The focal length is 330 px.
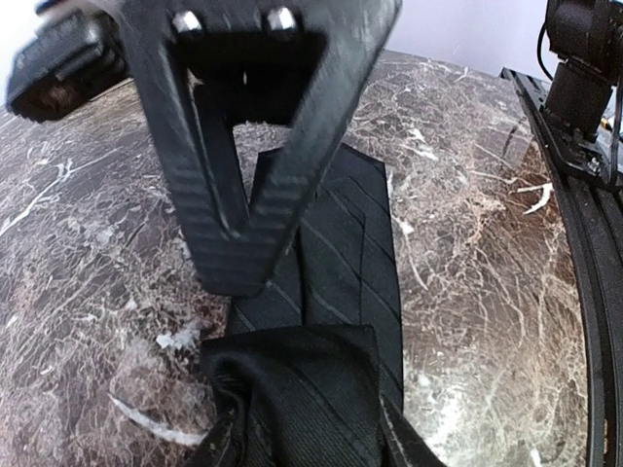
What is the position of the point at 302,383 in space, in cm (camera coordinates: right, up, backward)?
(0.0, -3.9, -8.1)

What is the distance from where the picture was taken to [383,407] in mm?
79

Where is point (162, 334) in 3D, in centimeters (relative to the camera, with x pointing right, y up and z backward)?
(-5.5, -3.9, -11.9)

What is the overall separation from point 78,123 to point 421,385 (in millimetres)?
336

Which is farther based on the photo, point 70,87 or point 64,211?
point 64,211

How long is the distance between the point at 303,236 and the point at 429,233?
0.210ft

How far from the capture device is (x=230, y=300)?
0.130 metres

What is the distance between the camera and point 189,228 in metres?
0.072

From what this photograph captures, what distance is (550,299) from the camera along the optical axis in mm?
129

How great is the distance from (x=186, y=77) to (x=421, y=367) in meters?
0.119

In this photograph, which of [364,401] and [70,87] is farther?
[70,87]

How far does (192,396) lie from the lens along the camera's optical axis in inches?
4.06

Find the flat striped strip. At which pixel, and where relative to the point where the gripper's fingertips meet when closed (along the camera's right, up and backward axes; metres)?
[356,252], offset (0.021, 0.046, -0.052)

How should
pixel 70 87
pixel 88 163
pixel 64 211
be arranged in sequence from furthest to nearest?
pixel 88 163
pixel 64 211
pixel 70 87

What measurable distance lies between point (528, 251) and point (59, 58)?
8.95 inches

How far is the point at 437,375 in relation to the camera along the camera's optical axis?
109 mm

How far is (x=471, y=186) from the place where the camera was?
0.614ft

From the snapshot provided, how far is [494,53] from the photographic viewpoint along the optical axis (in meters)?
0.411
